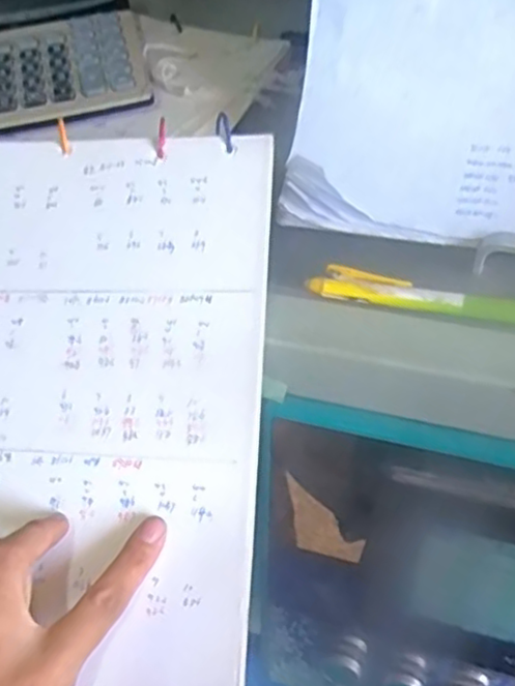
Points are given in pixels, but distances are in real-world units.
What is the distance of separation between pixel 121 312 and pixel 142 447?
75mm

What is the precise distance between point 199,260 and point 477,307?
150 millimetres

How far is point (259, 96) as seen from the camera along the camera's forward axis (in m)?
0.544

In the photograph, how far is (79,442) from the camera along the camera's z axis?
13.74 inches

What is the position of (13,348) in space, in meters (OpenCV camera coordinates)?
(-0.129, 0.004, 0.375)

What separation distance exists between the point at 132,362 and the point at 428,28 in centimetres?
26.6

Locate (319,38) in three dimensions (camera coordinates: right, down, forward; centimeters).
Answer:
(3.8, -18.4, 45.5)

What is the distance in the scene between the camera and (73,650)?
0.281 meters

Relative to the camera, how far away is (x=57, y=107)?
51.9cm

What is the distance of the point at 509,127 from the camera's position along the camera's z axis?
1.413 feet

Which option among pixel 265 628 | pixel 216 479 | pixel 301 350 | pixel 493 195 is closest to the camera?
pixel 216 479

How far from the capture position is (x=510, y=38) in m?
0.426

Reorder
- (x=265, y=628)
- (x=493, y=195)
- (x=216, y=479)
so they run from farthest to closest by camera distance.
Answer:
1. (x=265, y=628)
2. (x=493, y=195)
3. (x=216, y=479)

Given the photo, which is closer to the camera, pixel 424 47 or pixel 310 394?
pixel 310 394

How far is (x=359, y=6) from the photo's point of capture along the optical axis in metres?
0.443

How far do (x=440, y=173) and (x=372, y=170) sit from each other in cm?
4.1

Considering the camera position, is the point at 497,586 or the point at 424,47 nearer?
the point at 497,586

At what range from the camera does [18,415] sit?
36.1 centimetres

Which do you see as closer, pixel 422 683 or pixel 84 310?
pixel 84 310

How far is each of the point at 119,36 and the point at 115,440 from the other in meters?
0.363

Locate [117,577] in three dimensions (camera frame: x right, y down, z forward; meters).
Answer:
(-0.062, 0.105, 0.300)

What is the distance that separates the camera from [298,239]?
1.422 feet

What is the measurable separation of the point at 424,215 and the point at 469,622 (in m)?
0.247
